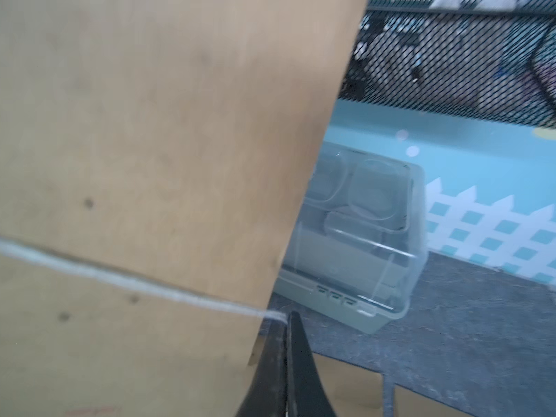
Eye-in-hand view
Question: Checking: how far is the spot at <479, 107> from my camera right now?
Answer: Estimated at 221 mm.

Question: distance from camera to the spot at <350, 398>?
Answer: Depth: 340 mm.

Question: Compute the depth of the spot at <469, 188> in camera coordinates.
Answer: The spot at <469, 188> sits about 433 mm away.

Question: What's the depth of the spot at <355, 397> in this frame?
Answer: The spot at <355, 397> sits about 342 mm away.

